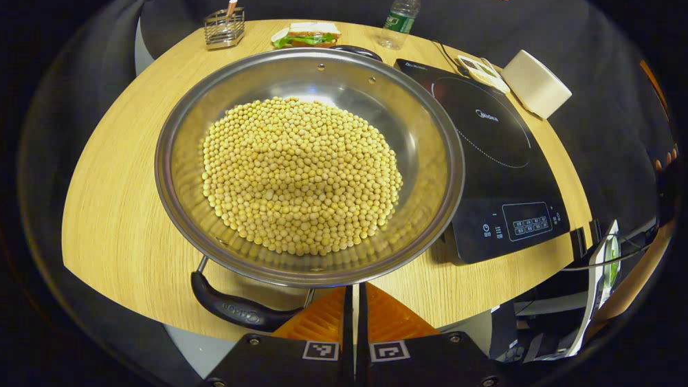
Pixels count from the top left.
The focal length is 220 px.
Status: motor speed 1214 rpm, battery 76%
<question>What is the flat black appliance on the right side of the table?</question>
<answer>It is an induction cooktop.</answer>
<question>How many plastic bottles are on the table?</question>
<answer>There is one plastic bottle.</answer>
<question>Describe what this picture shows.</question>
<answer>A gripper with orange fingers faces a light wooden table holding a metal pan of yellow beans, a black cooktop, a sandwich, a bottle and a small wire basket.</answer>
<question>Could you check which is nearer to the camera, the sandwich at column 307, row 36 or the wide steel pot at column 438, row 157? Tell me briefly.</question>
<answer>Should be the wide steel pot.</answer>
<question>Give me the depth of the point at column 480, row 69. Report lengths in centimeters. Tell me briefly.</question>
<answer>About 36.6cm.</answer>
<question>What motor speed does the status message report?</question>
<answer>The motor speed is 1214 rpm.</answer>
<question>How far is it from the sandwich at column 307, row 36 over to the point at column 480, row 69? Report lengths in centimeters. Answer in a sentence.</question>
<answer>They're about 39.8cm apart.</answer>
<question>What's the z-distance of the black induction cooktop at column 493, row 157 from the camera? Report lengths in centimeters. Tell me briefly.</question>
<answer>Around 19.0cm.</answer>
